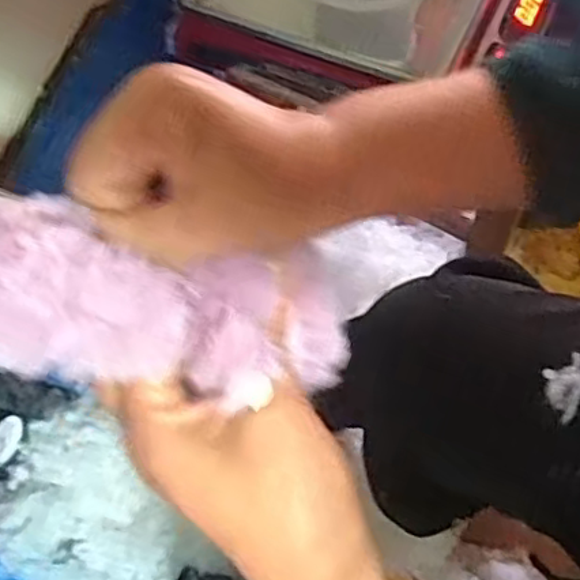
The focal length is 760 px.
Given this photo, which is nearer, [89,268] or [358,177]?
[89,268]

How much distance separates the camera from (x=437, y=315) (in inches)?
19.39

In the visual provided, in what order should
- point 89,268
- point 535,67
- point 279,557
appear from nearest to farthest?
point 89,268 → point 279,557 → point 535,67

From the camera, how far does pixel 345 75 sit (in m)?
0.57

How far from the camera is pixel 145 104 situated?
0.26m

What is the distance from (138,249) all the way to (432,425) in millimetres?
299

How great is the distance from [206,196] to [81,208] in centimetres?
4.4

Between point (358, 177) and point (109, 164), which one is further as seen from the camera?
point (358, 177)

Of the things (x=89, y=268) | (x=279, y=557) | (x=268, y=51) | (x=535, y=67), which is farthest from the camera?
(x=268, y=51)

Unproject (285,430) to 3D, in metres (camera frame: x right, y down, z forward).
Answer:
(-0.001, 0.049, 0.274)

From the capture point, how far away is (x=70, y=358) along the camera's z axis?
0.25 meters

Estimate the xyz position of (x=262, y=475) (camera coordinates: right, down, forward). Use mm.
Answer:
(-9, 63, 267)

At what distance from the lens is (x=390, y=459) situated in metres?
0.52

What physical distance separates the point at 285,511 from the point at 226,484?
0.02 m

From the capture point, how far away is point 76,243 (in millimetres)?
250

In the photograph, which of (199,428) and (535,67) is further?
(535,67)

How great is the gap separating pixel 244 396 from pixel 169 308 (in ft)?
0.13

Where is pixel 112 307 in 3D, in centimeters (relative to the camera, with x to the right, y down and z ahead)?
(-5.7, 0.5, 24.7)

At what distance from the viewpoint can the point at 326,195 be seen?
0.29 metres

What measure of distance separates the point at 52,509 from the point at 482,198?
0.53 meters

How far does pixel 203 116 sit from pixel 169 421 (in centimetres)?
10.9

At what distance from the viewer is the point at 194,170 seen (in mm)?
264

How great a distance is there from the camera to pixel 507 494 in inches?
19.38
